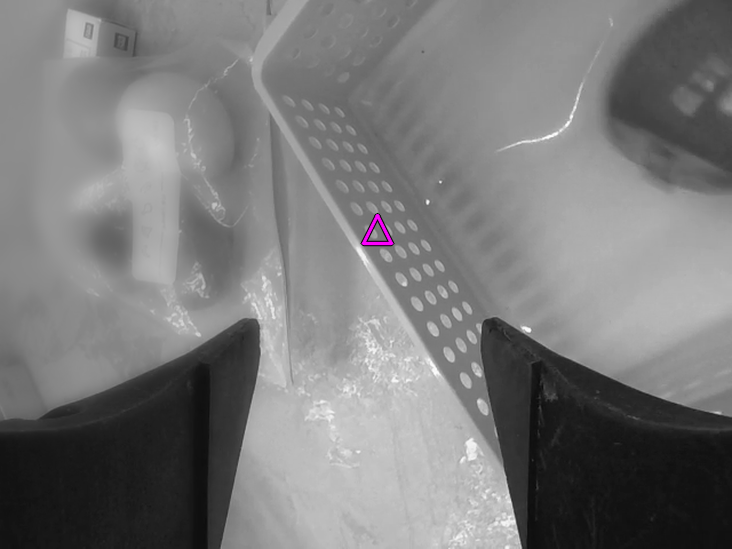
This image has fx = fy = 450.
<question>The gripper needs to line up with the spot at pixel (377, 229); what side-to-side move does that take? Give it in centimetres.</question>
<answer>0.4 to the right</answer>
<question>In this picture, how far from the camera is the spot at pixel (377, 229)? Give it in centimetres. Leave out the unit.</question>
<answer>24.0</answer>
